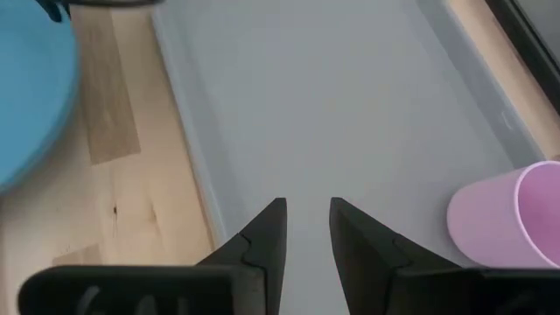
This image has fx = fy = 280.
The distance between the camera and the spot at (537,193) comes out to 26 centimeters.
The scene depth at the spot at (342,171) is 30 centimeters.
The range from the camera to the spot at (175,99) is 30 centimeters.
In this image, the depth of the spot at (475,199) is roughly 25 centimeters.
